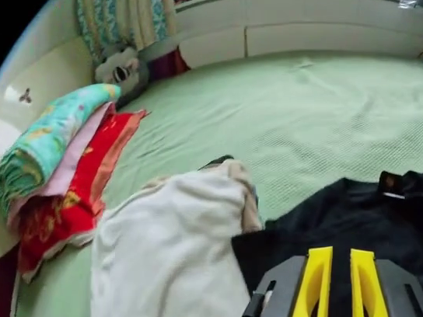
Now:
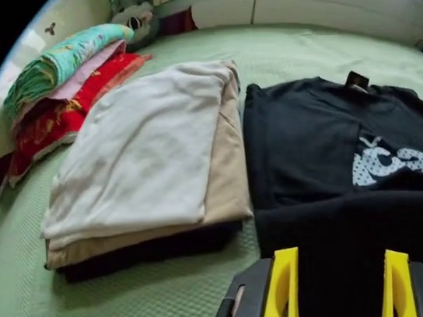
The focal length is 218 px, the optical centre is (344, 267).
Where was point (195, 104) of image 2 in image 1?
[216, 251]
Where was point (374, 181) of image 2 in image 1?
hidden
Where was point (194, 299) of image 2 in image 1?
out of view
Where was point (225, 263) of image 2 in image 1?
out of view
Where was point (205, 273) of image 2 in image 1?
out of view
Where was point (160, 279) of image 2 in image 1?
out of view
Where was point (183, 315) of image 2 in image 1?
out of view
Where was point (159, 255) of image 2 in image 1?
out of view
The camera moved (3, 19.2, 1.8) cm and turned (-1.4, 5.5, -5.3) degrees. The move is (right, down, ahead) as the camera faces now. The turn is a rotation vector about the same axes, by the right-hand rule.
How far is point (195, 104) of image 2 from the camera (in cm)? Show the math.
Same point in image 1: (216, 251)
Lens distortion: too large to triangulate
Estimated depth ~ 21.7 cm
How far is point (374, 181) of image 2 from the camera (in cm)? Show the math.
Same point in image 1: hidden, so can't triangulate
Estimated depth ~ 33.1 cm
